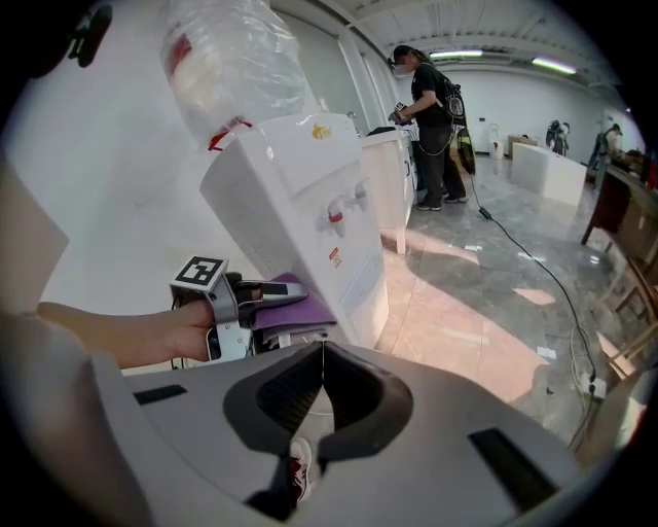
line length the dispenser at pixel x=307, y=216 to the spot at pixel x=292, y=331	19 centimeters
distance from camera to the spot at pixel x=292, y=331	19 centimeters
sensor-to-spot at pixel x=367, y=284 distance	40 centimeters
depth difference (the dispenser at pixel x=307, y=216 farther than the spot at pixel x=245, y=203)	5 centimeters
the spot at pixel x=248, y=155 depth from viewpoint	14 centimeters
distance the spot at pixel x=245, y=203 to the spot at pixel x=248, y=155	8 centimeters
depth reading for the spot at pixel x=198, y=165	43 centimeters
